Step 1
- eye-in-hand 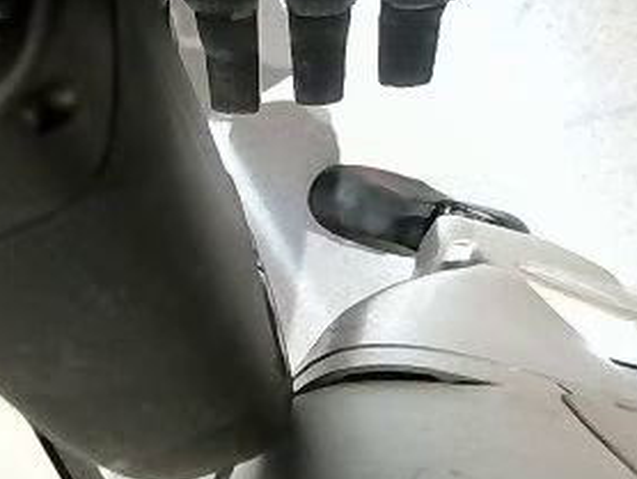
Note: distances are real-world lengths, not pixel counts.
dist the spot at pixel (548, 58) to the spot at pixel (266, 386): 744 millimetres.
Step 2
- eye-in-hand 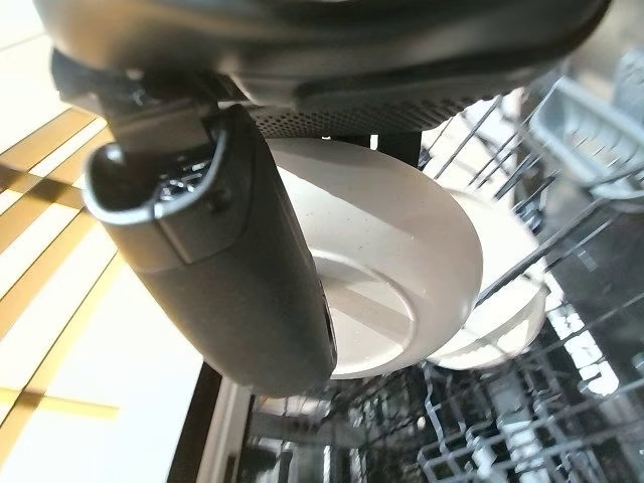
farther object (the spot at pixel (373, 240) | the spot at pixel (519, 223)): The spot at pixel (519, 223).
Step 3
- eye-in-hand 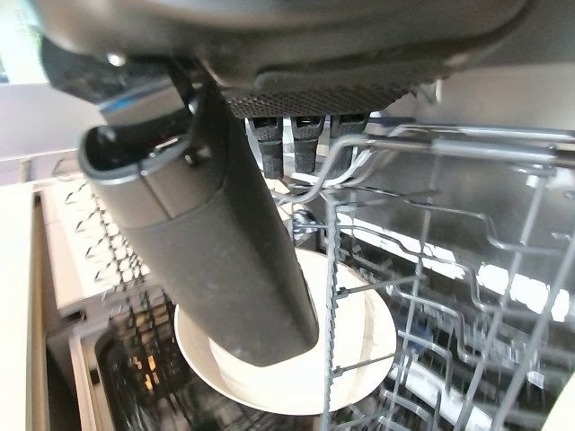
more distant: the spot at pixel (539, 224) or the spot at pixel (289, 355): The spot at pixel (539, 224).
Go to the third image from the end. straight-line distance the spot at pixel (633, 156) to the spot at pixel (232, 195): 800 millimetres.
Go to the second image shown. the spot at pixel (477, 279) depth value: 146 millimetres.
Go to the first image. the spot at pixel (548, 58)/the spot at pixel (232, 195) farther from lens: The spot at pixel (548, 58).
